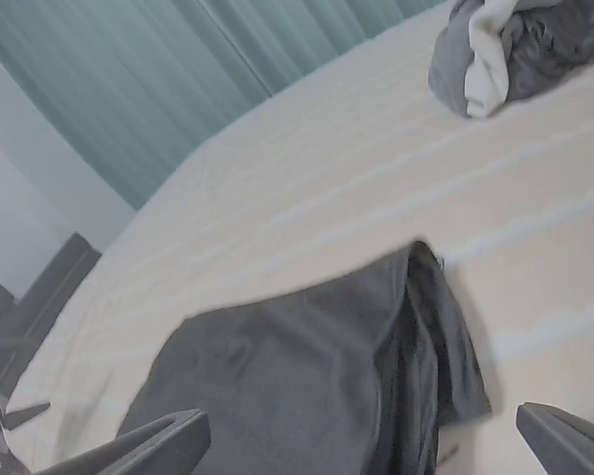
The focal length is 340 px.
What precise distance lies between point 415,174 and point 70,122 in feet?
9.042

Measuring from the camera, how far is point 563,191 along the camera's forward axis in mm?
181

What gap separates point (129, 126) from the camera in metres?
2.159

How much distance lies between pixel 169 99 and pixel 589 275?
2.215m

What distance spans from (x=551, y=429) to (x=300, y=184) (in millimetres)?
420

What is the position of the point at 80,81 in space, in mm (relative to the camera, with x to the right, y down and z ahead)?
(-1468, -1019, 1983)

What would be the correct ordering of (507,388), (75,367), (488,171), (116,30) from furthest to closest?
1. (116,30)
2. (75,367)
3. (488,171)
4. (507,388)

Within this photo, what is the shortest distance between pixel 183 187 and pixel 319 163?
698 mm

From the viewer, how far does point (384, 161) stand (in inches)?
14.08

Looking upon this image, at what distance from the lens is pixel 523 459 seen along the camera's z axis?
104mm

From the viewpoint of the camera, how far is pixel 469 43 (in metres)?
0.296

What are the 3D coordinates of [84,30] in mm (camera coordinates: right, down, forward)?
(-1329, -1234, 1724)

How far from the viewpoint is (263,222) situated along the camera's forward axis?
445 mm

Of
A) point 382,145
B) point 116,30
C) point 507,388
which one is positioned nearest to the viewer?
point 507,388

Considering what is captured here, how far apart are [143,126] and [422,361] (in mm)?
2391

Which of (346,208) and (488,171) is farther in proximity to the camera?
(346,208)

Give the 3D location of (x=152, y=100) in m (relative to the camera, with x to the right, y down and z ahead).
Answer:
(-0.910, -0.840, 1.977)

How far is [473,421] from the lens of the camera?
13.1cm

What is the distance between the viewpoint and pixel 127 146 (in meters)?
2.277

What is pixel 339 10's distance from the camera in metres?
1.386

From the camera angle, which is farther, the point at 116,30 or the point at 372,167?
the point at 116,30

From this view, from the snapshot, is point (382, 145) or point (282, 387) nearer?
point (282, 387)

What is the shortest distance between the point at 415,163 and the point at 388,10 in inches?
55.74
